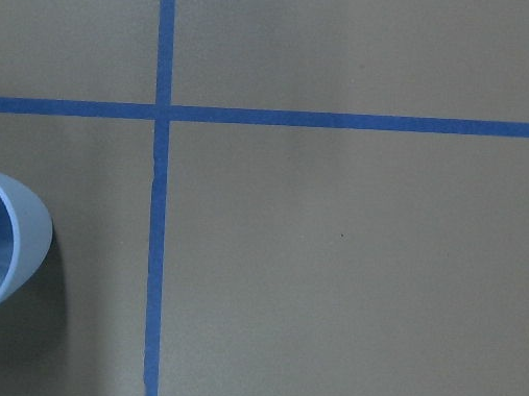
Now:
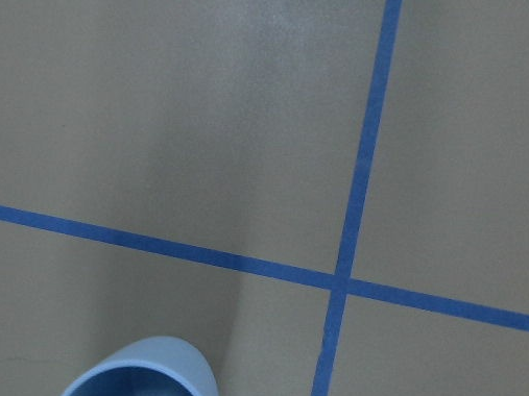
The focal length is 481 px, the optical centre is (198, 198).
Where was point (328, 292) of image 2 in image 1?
[152, 122]
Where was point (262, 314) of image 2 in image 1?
[94, 152]
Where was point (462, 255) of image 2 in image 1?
[266, 69]
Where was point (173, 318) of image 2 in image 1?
[9, 171]
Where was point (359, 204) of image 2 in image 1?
[168, 35]
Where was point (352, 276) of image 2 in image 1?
[172, 103]
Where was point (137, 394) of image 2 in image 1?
out of view
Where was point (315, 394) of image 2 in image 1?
[155, 217]
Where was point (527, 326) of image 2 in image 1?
[329, 123]
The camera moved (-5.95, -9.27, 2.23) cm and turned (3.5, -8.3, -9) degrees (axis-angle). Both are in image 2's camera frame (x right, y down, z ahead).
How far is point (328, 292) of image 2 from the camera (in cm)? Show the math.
Match in image 1: (152, 122)
Lens distortion: small
Without the rotation = (152, 122) rotated by (-3.5, 8.3, 9) degrees = (232, 151)
Parallax in y = 151 - 292 = -141 px
Pixels from centre = 151 - 198 = -47 px
Depth = (focal length * move down - pixels from centre * move ahead) / parallax = (481 * (-9.27) - (-47) * 2.23) / (-141) = (-4458.87 - (-104.81)) / (-141) = -4354.06 / (-141) = 30.9 cm
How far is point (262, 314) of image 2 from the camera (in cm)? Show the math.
Match in image 1: (94, 152)
Lens distortion: small
Without the rotation = (94, 152) rotated by (-3.5, 8.3, 9) degrees = (171, 172)
Parallax in y = 172 - 314 = -142 px
Pixels from centre = 172 - 198 = -26 px
Depth = (focal length * move down - pixels from centre * move ahead) / parallax = (481 * (-9.27) - (-26) * 2.23) / (-142) = (-4458.87 - (-57.98)) / (-142) = -4400.89 / (-142) = 31.0 cm
